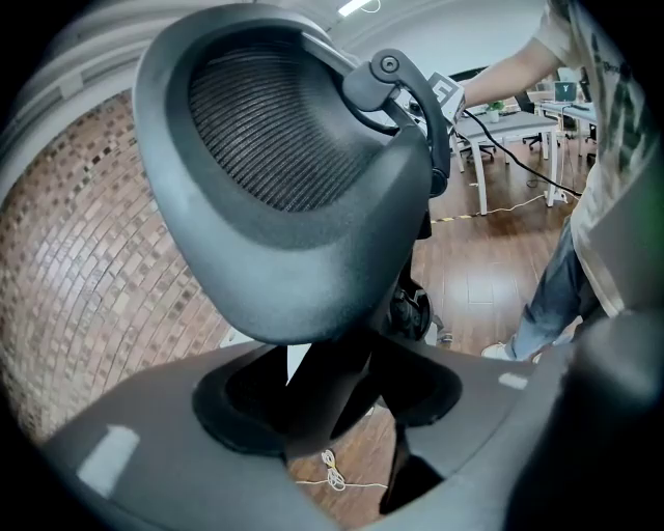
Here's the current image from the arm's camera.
(1) Looking at this photo, what's the depth of the point at (453, 230)? Answer in centimetres. Number only.
Solution: 124.6
(2) If I'm looking through this camera, how far away is the point at (448, 318)? Answer in centimetres. Number only.
Solution: 85.6
(3) Say which is more distant from the camera: the point at (472, 223) or the point at (208, 323).
Solution: point at (472, 223)
(4) Along the optical axis, what's the offset from the point at (195, 299) to the point at (470, 261)? Answer in centimetres. Number only.
Solution: 34.4
(5) camera to the point at (478, 269) distance pls
Answer in centimetres. Number only.
Solution: 90.9
(6) Estimate, in the real 3D scene, the distance from the point at (472, 223) to the point at (470, 261). Answer in centimetres. Number only.
Solution: 47.1
